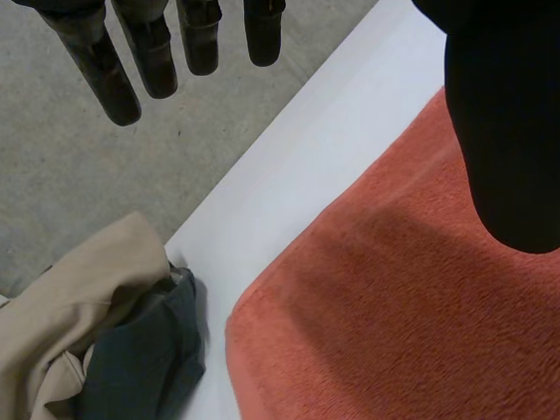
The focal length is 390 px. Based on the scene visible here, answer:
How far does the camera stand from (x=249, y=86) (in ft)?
2.066

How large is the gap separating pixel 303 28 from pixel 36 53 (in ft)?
1.298

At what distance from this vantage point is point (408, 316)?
200 mm

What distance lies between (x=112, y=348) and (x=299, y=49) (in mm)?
546

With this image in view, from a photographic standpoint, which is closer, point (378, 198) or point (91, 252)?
point (378, 198)

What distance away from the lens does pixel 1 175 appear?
0.547 m

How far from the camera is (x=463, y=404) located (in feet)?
0.509

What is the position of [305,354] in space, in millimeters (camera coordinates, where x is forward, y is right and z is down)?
(231, 15, 85)

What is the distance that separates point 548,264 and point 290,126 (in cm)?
42.3

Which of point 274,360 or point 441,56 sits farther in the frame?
point 441,56

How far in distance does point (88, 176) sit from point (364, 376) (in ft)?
1.738

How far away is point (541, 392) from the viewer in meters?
0.141

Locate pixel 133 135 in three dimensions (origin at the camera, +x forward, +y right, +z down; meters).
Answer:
(0.591, -0.224, -0.114)

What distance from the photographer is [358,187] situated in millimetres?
305

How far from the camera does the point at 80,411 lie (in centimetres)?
24.8

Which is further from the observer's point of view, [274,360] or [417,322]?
[274,360]

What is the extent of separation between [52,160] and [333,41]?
0.481 metres

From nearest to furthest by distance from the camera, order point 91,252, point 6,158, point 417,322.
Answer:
point 417,322 < point 91,252 < point 6,158

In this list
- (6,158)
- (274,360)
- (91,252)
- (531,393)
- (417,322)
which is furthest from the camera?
(6,158)

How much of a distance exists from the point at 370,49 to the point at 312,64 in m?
0.159

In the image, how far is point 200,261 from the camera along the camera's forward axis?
46.4cm

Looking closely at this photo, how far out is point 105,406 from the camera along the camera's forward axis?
25.2 centimetres

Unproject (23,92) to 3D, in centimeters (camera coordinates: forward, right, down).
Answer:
(53.1, -35.5, -16.3)
